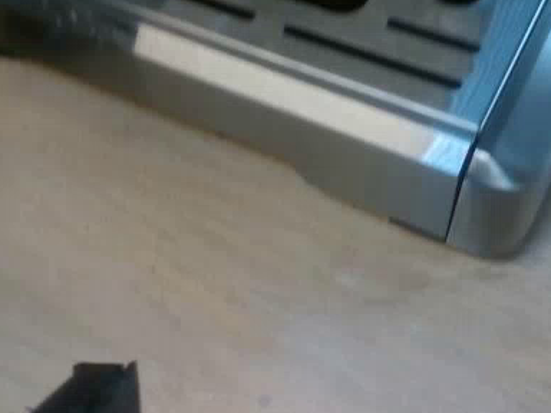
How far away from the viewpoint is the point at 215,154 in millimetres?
349

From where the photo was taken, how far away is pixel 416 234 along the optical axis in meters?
0.32

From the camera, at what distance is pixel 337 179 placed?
31.2 centimetres

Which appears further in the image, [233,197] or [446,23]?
[233,197]

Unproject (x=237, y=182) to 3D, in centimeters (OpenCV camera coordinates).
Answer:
(-1.5, -0.9, 34.2)

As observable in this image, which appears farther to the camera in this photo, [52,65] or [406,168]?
[52,65]

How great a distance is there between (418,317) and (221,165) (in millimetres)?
99

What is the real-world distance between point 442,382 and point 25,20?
0.664ft

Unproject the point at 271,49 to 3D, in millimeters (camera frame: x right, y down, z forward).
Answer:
(-1, -54, 300)

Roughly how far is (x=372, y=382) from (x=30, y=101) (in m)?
0.18

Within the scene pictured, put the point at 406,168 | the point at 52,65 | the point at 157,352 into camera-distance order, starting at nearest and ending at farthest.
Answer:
the point at 406,168 < the point at 157,352 < the point at 52,65

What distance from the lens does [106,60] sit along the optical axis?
331 mm

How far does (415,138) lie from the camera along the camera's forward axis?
0.914 feet

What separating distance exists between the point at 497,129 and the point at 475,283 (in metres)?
0.06

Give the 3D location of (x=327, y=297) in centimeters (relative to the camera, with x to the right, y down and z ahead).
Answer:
(1.9, 3.3, 31.7)

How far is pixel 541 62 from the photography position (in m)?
0.28

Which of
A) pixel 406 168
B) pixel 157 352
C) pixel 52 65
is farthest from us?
pixel 52 65

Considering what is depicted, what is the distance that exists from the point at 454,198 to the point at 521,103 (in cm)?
3.7

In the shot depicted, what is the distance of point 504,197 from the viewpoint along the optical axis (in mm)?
274

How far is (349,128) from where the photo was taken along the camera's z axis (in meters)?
0.29

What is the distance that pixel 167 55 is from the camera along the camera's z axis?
312 millimetres

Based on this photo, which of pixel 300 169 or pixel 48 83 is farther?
pixel 48 83

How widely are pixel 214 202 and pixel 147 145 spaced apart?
0.129ft
